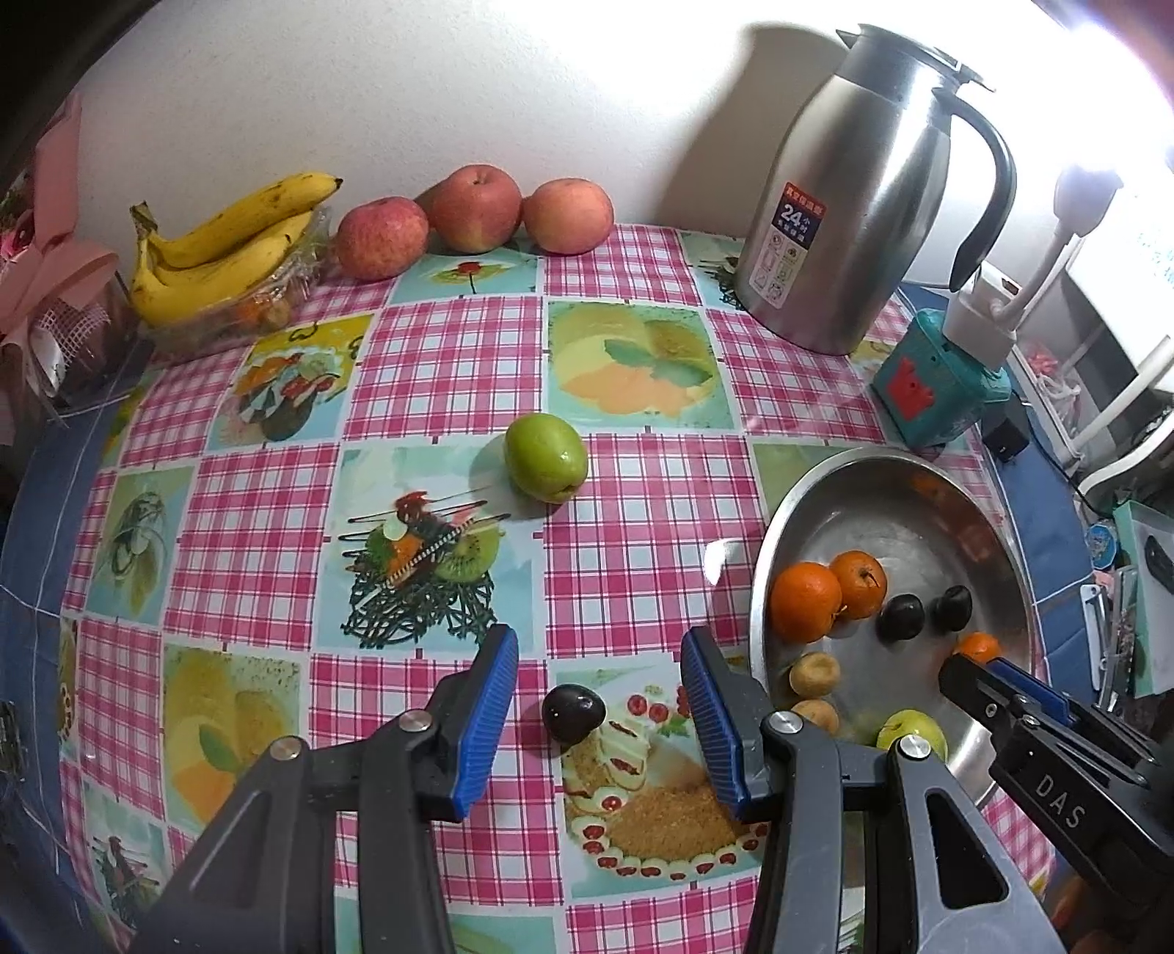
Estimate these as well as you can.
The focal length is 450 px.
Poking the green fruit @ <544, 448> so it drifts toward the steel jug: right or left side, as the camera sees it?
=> Left
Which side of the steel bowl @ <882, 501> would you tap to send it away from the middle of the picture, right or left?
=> Left
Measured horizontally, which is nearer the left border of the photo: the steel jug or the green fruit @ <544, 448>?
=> The green fruit
